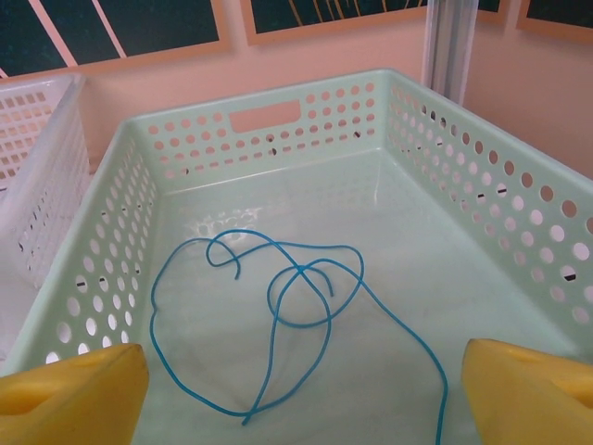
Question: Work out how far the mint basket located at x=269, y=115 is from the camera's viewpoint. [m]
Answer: 0.34 m

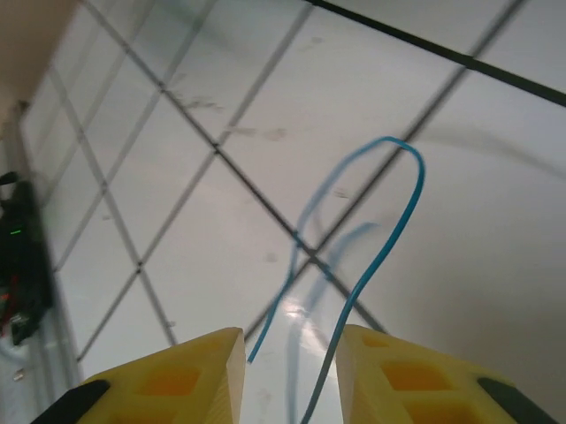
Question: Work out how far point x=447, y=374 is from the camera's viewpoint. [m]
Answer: 0.06 m

